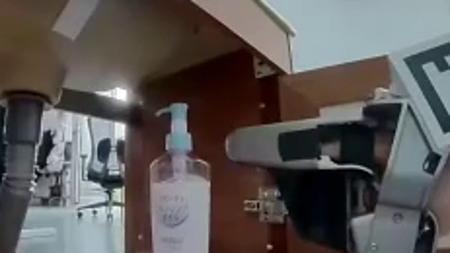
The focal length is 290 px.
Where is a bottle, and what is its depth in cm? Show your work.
Position in the image: (180, 216)
Edges: (150, 192), (209, 192)
Size in pixels = 209 - 150 = 59 px
Actual size ≈ 6.0 cm
Depth = focal length · actual size / size in pixels = 290 · 6.0 / 59 = 29.5 cm
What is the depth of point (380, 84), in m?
0.323
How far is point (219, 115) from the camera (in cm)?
48.6
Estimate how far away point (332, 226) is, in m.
0.206
